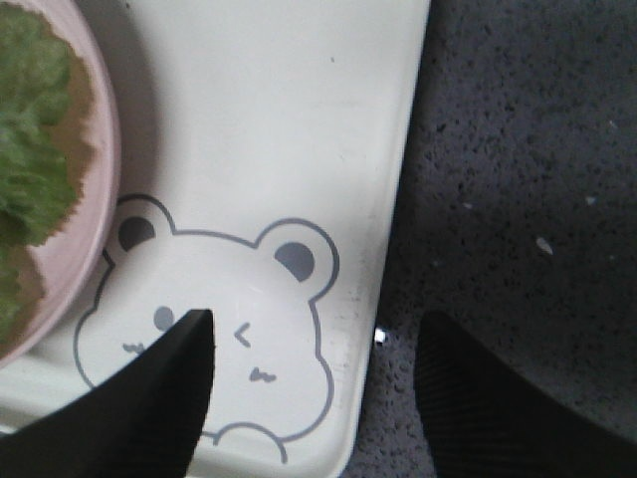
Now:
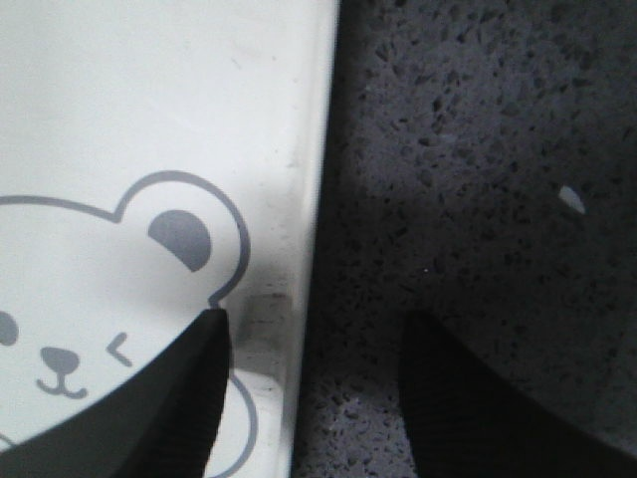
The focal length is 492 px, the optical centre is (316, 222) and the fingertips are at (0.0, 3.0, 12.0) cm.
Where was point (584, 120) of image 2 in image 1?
[549, 199]
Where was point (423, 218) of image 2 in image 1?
[451, 254]
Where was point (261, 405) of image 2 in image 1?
[337, 377]
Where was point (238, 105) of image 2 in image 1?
[340, 180]
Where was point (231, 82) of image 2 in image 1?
[338, 168]
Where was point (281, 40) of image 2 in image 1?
[370, 146]
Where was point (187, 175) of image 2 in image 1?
[304, 221]
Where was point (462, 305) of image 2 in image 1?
[476, 311]
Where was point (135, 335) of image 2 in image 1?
[255, 324]
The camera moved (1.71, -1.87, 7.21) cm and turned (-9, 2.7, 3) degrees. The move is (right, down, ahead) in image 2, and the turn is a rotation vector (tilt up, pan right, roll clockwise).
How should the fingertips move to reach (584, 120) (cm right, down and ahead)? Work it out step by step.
Same point in image 1: (549, 199)
Lens distortion: small
Corrected for the turn = (549, 199) rotated by (9, -2.7, -3) degrees = (522, 110)
Shift in x = 522 − 584 = -62 px
Pixels from centre = 522 − 316 = 206 px
Depth = (focal length × move right − pixels from centre × move ahead) / shift = (492 × 1.71 − 206 × 7.21) / (-62) = (841.32 − 1485.26) / (-62) = -643.94 / (-62) = 10.4 cm
Right of the camera = (x − centre x) × depth / focal length = (584 − 316) × 10.4 / 492 = 5.7 cm
Down from the camera = (y − centre y) × depth / focal length = (120 − 222) × 10.4 / 492 = -2.2 cm
From the fingertips = (right, down, depth) − fingertips = (5.7, -2.2, 10.4) − (0.0, 3.0, 12.0) = (5.7, -5.2, -1.6) cm
Between the fingers? no
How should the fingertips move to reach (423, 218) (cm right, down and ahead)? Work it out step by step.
Same point in image 1: (451, 254)
Lens distortion: small
Corrected for the turn = (451, 254) rotated by (9, -2.7, -3) degrees = (426, 170)
Shift in y = 170 − 218 = -48 px
Pixels from centre = 170 − 222 = -52 px
Depth = (focal length × move down − pixels from centre × move ahead) / shift = (492 × (-1.87) − (-52) × 7.21) / (-48) = (-920.04 − (-374.92)) / (-48) = -545.12 / (-48) = 11.4 cm
Right of the camera = (x − centre x) × depth / focal length = (423 − 316) × 11.4 / 492 = 2.5 cm
Down from the camera = (y − centre y) × depth / focal length = (218 − 222) × 11.4 / 492 = -0.1 cm
From the fingertips = (right, down, depth) − fingertips = (2.5, -0.1, 11.4) − (0.0, 3.0, 12.0) = (2.5, -3.1, -0.6) cm
Between the fingers? no
